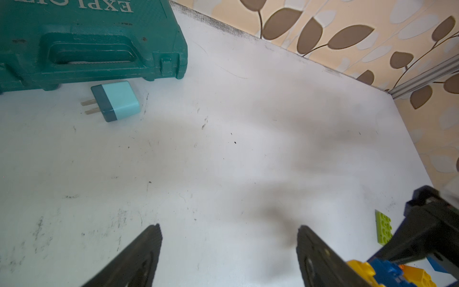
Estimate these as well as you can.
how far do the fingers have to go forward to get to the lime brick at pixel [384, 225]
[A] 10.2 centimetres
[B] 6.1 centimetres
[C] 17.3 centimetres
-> C
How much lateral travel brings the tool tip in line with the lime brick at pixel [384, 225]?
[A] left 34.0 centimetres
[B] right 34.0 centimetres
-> B
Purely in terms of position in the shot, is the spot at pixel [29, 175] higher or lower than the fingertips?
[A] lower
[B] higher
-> B
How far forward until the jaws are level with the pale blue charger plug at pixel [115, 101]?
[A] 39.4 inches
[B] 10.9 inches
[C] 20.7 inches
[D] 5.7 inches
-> D
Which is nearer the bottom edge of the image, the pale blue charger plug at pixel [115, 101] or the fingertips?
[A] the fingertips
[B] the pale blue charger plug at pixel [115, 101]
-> A
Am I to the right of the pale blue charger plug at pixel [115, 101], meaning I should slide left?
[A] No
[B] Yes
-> B
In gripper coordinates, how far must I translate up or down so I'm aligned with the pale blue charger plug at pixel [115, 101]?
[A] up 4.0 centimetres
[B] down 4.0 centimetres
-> A
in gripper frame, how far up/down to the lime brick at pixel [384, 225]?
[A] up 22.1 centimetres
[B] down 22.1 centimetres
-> B
